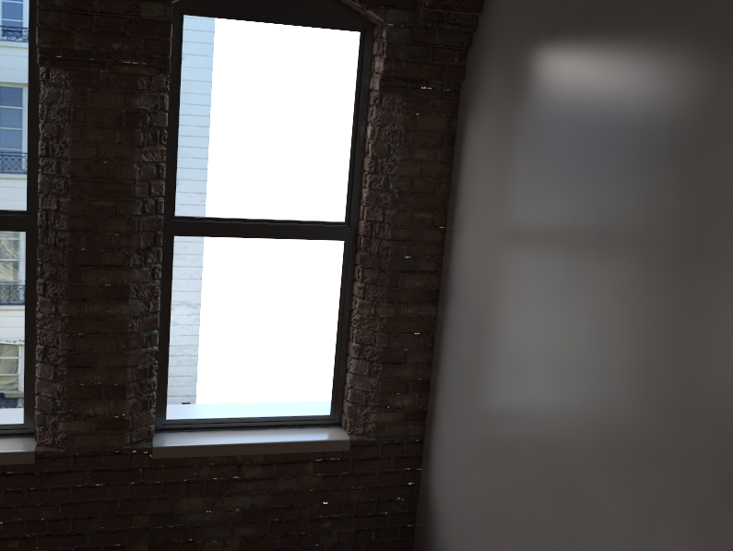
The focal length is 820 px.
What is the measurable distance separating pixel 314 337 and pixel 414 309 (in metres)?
0.52

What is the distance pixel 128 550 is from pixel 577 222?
2.66 meters

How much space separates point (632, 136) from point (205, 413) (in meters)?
2.52

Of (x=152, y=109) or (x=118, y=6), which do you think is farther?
(x=152, y=109)

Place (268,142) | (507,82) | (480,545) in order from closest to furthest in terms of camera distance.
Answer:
(507,82)
(480,545)
(268,142)

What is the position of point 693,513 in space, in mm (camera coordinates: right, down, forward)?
(863, 625, 2210)

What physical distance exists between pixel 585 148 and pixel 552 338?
2.26ft

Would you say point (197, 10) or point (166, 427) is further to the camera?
point (166, 427)

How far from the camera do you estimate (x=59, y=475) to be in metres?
3.79

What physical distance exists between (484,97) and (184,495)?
2327mm

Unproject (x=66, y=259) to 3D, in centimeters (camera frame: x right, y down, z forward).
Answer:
(-130, -7, 355)

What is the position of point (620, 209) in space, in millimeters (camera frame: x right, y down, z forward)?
(788, -203, 2526)

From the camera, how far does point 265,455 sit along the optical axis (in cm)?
402

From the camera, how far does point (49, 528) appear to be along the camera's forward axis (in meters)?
3.84

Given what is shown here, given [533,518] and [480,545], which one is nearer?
[533,518]

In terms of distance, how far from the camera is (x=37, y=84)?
3471 mm

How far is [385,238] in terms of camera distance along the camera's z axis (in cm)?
391

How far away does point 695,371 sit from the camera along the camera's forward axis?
220 cm

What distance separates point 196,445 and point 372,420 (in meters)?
0.87

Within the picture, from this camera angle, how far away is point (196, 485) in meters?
3.97

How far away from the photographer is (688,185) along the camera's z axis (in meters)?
2.22

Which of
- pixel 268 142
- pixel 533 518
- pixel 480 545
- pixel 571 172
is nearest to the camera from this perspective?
pixel 571 172

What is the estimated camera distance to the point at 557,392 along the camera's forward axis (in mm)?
2912
